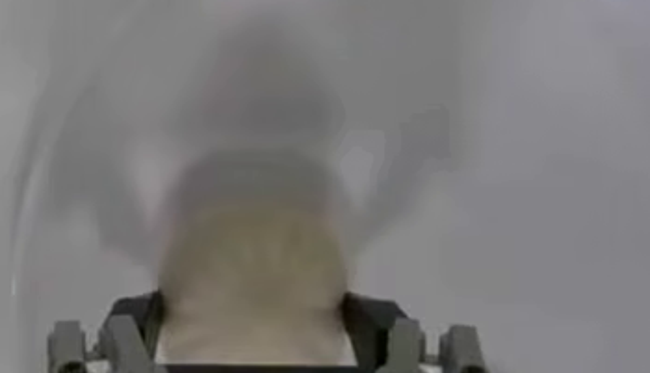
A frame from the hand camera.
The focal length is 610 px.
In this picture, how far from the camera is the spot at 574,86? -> 27.9 centimeters
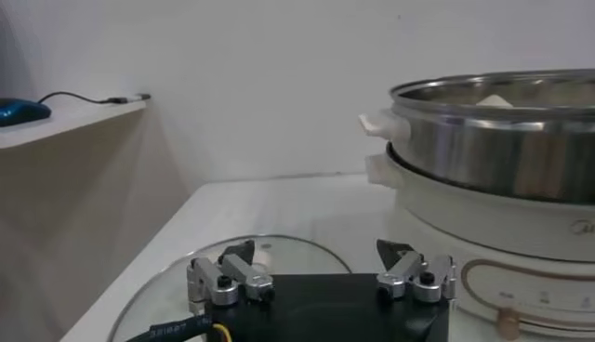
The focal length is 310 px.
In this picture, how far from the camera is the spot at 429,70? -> 61.9 centimeters
